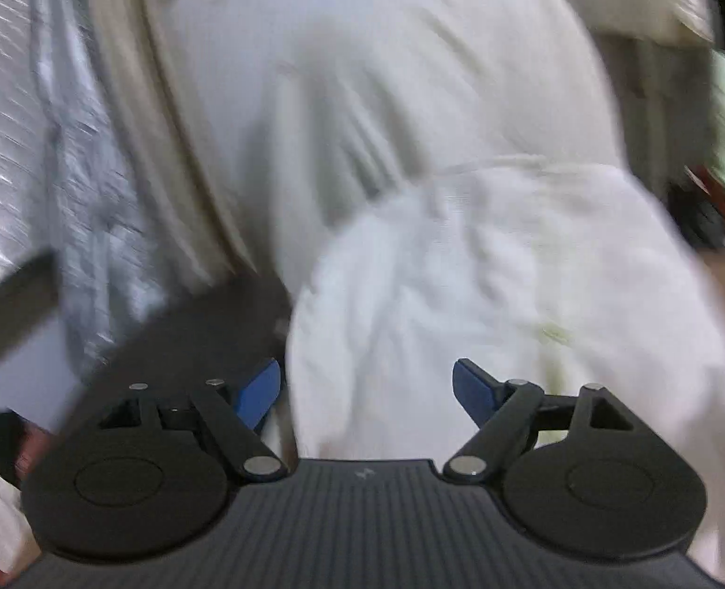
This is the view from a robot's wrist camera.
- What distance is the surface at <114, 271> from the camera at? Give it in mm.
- The surface at <114, 271> sits about 749 millimetres away.
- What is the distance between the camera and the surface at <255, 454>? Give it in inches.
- About 2.6 inches from the camera.
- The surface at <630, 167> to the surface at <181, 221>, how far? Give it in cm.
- Estimated: 121.2 centimetres.
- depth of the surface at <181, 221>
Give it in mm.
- I'd estimate 879 millimetres.
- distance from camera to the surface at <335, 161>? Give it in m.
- Maybe 0.670 metres.
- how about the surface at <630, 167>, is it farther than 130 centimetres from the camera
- No.
